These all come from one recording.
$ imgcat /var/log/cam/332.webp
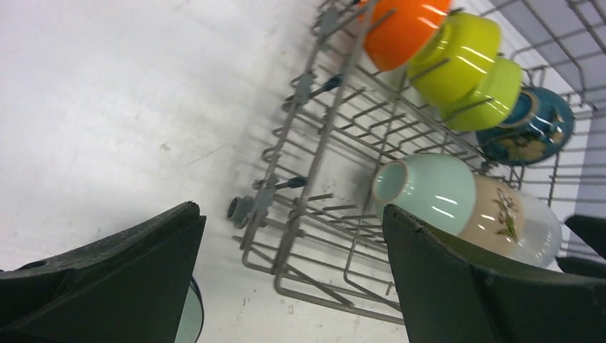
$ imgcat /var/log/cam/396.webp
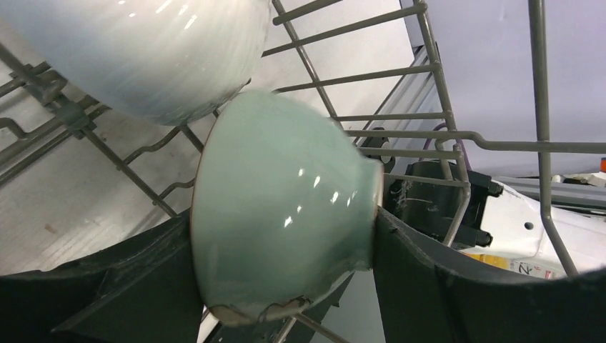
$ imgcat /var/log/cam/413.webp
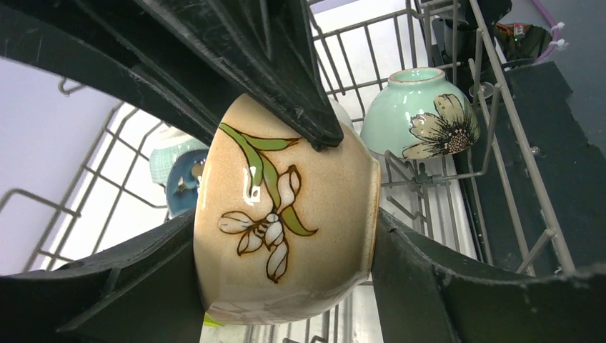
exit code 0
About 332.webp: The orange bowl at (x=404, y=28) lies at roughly 30 cm from the camera.
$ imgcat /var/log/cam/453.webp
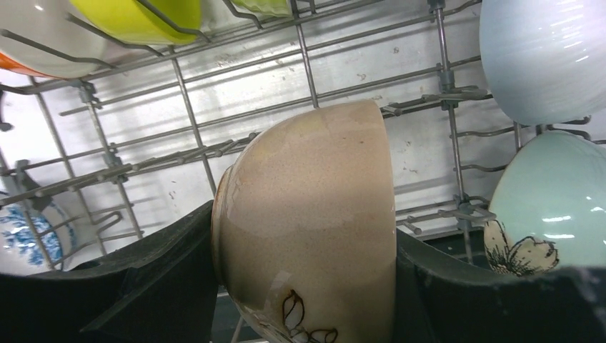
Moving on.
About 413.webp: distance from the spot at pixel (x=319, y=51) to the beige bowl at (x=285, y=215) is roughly 53 cm
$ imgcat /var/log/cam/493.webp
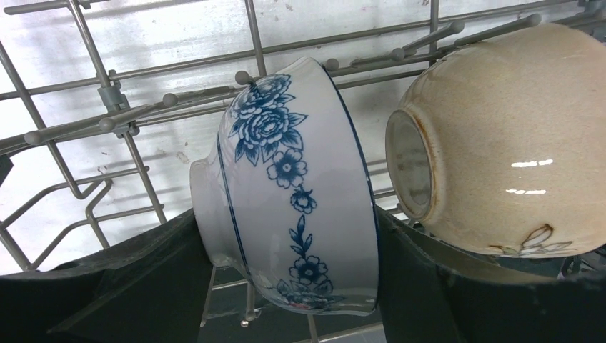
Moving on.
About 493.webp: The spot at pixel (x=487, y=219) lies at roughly 13 cm from the camera.
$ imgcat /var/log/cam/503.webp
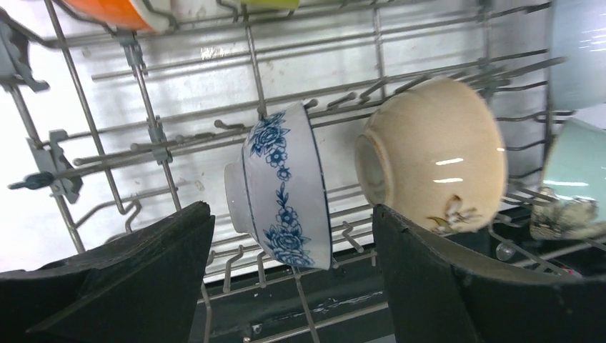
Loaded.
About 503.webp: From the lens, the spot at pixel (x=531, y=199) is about 25 cm away.
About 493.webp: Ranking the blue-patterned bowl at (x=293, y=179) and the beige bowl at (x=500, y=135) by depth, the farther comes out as the beige bowl.
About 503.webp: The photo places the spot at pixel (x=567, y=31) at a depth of 22 cm.
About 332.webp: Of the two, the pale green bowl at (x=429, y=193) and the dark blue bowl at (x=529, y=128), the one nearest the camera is the pale green bowl.
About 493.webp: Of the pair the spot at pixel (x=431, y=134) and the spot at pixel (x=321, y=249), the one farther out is the spot at pixel (x=431, y=134).
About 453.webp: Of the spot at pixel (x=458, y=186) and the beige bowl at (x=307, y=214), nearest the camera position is the beige bowl at (x=307, y=214).
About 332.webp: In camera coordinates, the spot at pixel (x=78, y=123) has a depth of 28 cm.
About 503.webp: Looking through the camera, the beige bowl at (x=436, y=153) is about 19 cm away.
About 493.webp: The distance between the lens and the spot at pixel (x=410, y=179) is 16 cm.
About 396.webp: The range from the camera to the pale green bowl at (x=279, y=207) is 11 cm.
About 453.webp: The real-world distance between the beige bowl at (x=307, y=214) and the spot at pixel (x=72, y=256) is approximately 35 cm.
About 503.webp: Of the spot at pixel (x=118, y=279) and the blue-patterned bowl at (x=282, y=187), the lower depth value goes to the spot at pixel (x=118, y=279).
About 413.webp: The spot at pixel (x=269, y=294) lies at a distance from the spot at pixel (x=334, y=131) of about 6 cm.
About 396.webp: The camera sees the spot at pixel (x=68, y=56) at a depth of 10 cm.
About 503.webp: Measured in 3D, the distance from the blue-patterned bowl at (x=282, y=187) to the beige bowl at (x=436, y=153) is 10 cm.
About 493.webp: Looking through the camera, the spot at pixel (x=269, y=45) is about 21 cm away.
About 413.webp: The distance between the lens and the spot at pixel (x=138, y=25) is 11 cm.
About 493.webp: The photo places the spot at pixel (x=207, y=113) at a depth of 23 cm.
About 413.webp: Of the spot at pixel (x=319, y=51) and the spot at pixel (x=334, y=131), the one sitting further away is the spot at pixel (x=319, y=51).
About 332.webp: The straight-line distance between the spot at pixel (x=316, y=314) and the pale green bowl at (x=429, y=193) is 21 cm.
